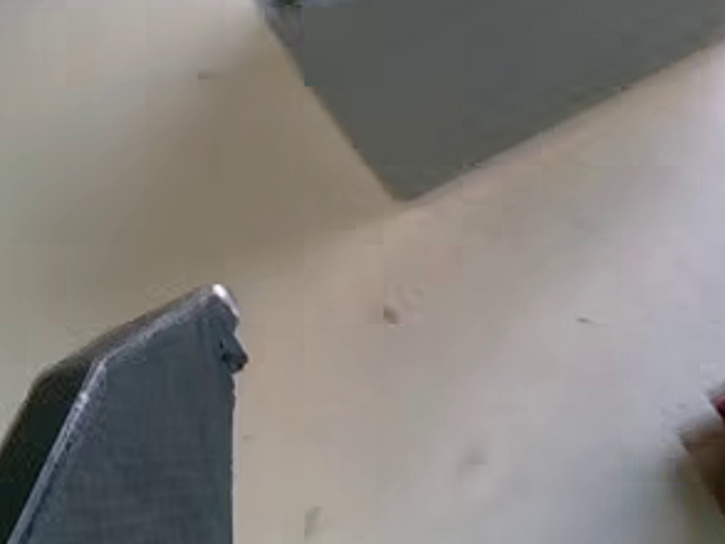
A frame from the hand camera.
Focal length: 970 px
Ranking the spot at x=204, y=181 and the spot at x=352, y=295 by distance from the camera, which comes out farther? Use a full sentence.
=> Looking at the spot at x=204, y=181 and the spot at x=352, y=295, the one further back is the spot at x=204, y=181.
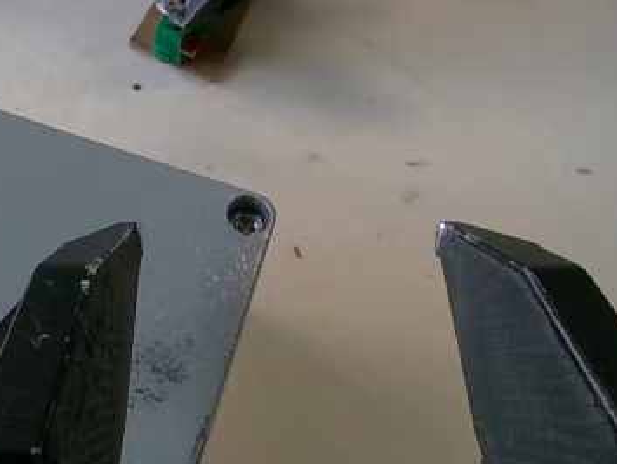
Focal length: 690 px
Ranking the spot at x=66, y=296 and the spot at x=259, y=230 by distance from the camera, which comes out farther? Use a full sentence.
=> Looking at the spot at x=66, y=296 and the spot at x=259, y=230, the one further back is the spot at x=259, y=230.
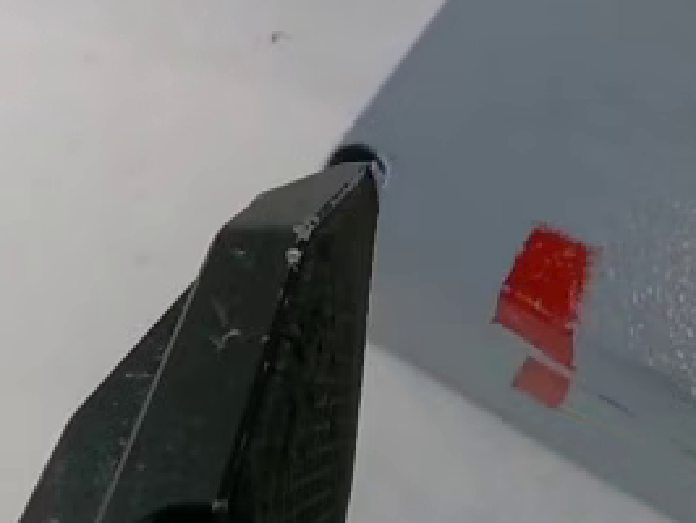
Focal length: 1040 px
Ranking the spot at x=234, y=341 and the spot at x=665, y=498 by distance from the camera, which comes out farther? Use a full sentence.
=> Looking at the spot at x=234, y=341 and the spot at x=665, y=498, the one further back is the spot at x=665, y=498.
